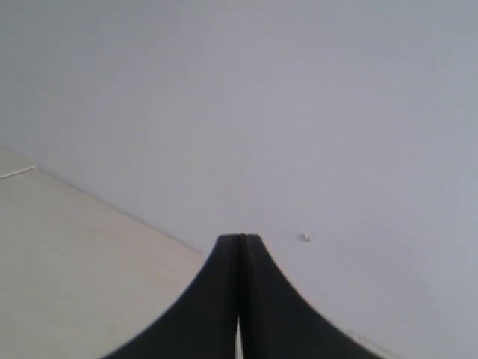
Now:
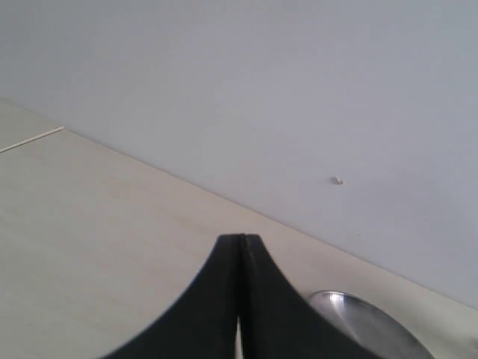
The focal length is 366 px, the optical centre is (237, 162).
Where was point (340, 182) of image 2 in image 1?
[308, 239]
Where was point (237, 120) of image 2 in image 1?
[211, 170]
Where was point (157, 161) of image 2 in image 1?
[128, 206]
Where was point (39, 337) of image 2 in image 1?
out of view
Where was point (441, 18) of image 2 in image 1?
[402, 92]
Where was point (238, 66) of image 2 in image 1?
[216, 120]
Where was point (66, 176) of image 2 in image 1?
[32, 218]
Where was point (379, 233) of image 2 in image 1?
[345, 291]
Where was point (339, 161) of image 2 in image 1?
[308, 217]
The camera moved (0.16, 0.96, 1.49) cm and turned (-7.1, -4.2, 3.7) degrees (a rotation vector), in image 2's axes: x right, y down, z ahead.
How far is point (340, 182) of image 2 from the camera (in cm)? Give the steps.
In image 1: (308, 239)
Lens distortion: small
Without the rotation = (308, 239) rotated by (7.1, 4.2, -3.7) degrees = (338, 188)
Disparity in y = 188 − 182 = 6 px, too small to triangulate
Depth by eye ≈ 69.1 cm
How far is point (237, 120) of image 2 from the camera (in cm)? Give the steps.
In image 1: (211, 170)
Lens distortion: small
Without the rotation = (211, 170) rotated by (7.1, 4.2, -3.7) degrees = (237, 125)
Disparity in y = 125 − 120 = 5 px, too small to triangulate
Depth by eye ≈ 66.9 cm
